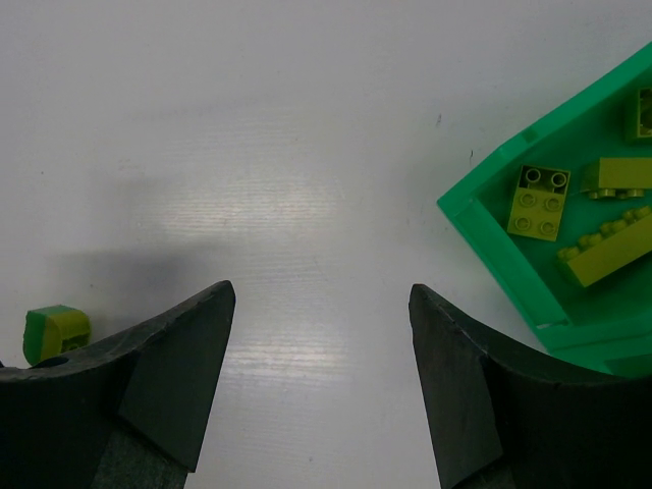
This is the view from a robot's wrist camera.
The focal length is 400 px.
what depth is the bright green tray at 489,234 at
About 24.9 cm

Give me the range from the camera to the long brick at 608,245.
About 24.3 cm

How far is the long brick at 608,245 from the white table at 255,153?
About 25.8 cm

depth check: the shorter block at 621,175 beyond the white table at 255,153?
No

Need the camera-distance difference: the spot at 250,466 minus the spot at 539,114.
About 4.7 cm

How far back from the square four-stud brick at 538,201 is the spot at 7,228 along the optical axis?
About 11.5 cm

How far away does the spot at 11,195 sit from the point where this was shot?
About 37.6 cm

